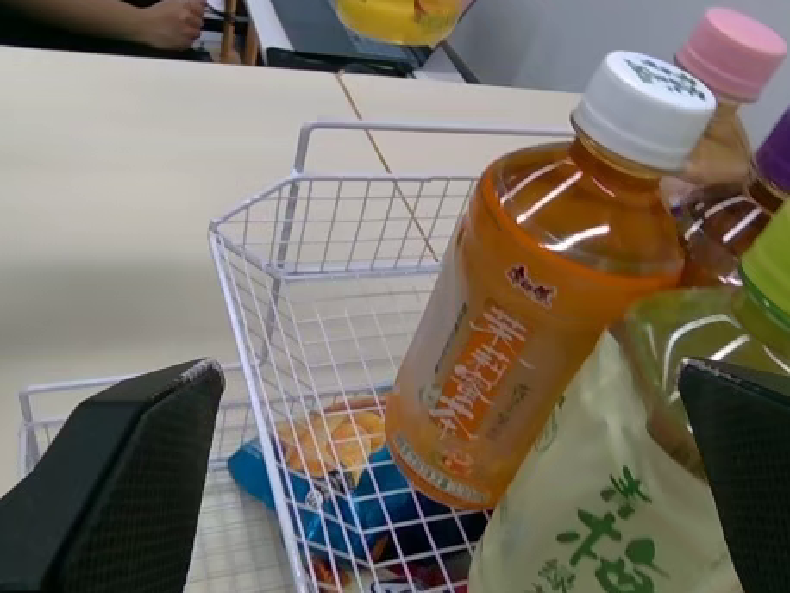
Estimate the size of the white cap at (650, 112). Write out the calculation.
Actual span ≈ 3.3 cm
Opposite edges: (590, 81), (700, 138)
Apparent span = √((700 - 590)² + (138 - 81)²) = 124 px
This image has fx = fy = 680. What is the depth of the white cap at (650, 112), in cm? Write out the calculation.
Distance from the camera = focal length · actual span / apparent span = 680 · 3.3 / 124 = 18.1 cm
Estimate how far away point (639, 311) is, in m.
0.170
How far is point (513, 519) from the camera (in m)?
0.204
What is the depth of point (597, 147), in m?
0.181
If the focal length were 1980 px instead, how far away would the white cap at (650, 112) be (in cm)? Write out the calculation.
Distance from the camera = focal length · actual span / apparent span = 1980 · 3.3 / 124 = 52.7 cm
